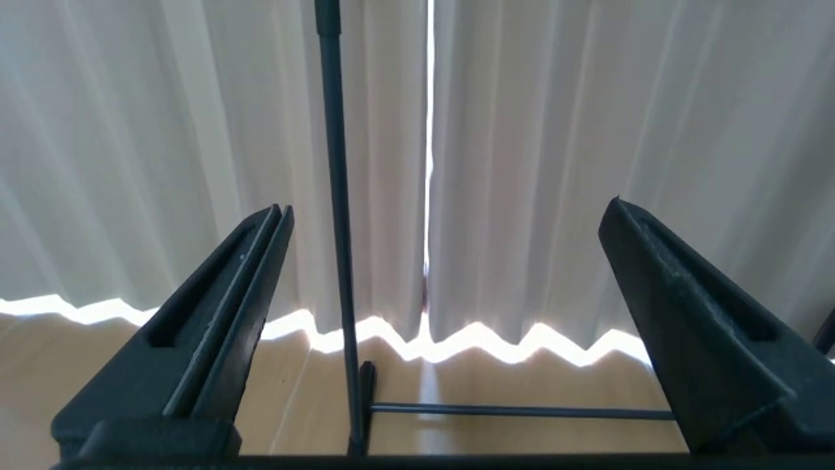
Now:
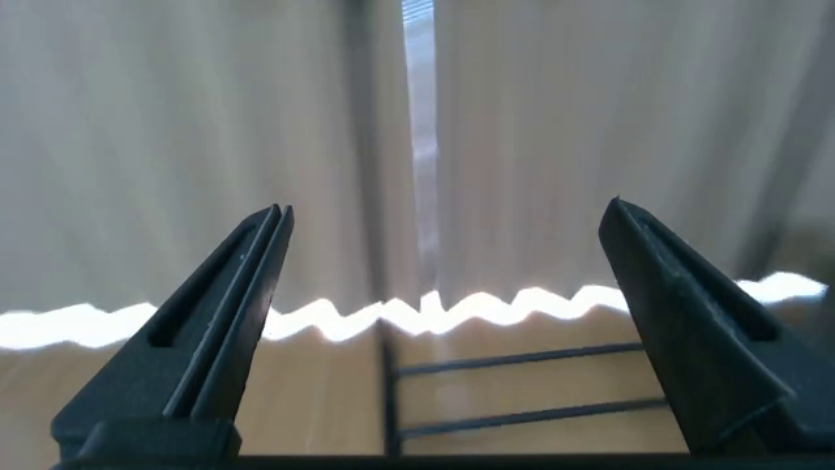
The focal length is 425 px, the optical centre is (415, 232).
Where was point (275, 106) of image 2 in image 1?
[265, 96]
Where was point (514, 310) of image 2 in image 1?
[518, 346]
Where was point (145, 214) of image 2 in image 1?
[127, 200]
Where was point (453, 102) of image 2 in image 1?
[466, 108]
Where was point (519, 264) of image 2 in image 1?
[529, 297]
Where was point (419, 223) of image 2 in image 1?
[418, 241]
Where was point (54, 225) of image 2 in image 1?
[36, 201]
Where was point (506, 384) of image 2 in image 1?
[495, 437]
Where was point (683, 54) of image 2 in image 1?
[757, 72]
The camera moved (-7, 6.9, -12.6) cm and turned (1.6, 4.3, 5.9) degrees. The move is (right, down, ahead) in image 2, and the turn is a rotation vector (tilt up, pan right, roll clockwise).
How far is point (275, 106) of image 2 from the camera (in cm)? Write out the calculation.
Same point in image 1: (265, 96)
Lens distortion: small
Without the rotation = (265, 96) rotated by (-1.6, -4.3, -5.9) degrees = (216, 123)
Parallax in x = 216 - 275 = -59 px
Pixels from centre = 216 - 415 = -199 px
Depth = (focal length × move right - pixels from centre × move ahead) / parallax = (425 × (-7) - (-199) × (-12.6)) / (-59) = (-2975 - 2507.4) / (-59) = -5482.4 / (-59) = 92.9 cm
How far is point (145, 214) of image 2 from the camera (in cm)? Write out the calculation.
Same point in image 1: (127, 200)
Lens distortion: small
Without the rotation = (127, 200) rotated by (-1.6, -4.3, -5.9) degrees = (77, 244)
Parallax in x = 77 - 145 = -68 px
Pixels from centre = 77 - 415 = -338 px
Depth = (focal length × move right - pixels from centre × move ahead) / parallax = (425 × (-7) - (-338) × (-12.6)) / (-68) = (-2975 - 4258.8) / (-68) = -7233.8 / (-68) = 106.4 cm
